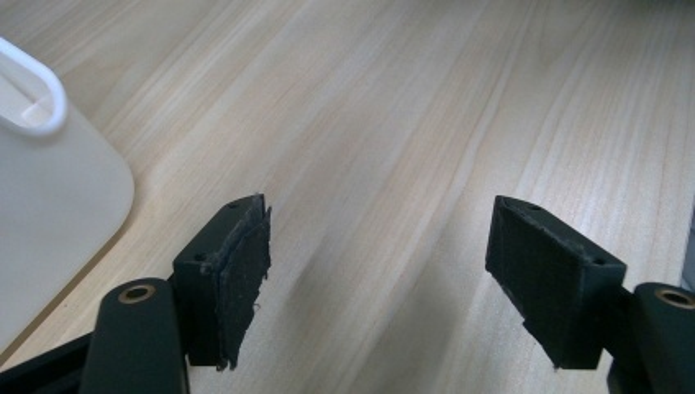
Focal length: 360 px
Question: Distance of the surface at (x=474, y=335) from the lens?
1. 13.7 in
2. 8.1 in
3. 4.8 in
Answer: 3.

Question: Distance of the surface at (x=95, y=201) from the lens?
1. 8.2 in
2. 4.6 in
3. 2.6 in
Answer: 2.

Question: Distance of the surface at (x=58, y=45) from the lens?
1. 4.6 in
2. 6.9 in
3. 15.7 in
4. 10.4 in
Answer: 2.

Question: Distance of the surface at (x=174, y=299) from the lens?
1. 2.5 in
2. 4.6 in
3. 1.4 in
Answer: 1.

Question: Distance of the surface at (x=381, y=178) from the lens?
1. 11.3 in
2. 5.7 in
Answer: 2.

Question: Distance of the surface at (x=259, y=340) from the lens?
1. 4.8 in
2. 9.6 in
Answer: 1.

